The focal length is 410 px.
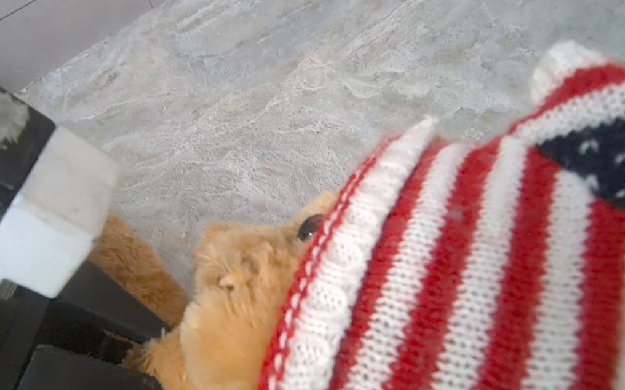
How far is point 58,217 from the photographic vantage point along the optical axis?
0.089 metres

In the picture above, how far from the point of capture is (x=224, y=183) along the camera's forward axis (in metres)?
0.388

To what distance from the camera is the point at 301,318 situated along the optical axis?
9.1 centimetres

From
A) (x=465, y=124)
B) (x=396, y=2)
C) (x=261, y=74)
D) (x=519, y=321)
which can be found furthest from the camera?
(x=396, y=2)

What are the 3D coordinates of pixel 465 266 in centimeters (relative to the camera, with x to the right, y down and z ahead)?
(3.2, 1.5, 9.3)

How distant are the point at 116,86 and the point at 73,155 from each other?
424 mm

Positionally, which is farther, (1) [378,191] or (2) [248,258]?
(2) [248,258]

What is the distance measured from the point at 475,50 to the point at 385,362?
43.6 centimetres

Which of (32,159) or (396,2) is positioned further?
(396,2)

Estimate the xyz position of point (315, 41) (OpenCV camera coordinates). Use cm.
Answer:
(-0.1, -16.1, 48.8)

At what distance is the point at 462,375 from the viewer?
0.082 metres

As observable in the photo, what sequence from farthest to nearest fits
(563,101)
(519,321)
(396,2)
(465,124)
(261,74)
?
(396,2) → (261,74) → (465,124) → (563,101) → (519,321)

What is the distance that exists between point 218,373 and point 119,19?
2.022 feet

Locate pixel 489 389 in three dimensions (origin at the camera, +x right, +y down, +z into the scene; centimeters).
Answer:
(3.3, 3.5, 8.1)

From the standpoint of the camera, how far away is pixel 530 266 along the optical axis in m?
0.092

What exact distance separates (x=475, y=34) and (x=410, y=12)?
3.00 inches

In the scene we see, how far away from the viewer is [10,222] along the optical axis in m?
0.086

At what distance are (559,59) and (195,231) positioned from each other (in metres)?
0.302

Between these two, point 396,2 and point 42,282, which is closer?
point 42,282

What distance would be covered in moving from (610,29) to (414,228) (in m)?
0.476

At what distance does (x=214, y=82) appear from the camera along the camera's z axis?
46.4 cm

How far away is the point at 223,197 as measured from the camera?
1.247ft

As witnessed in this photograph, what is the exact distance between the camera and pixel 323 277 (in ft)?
0.308
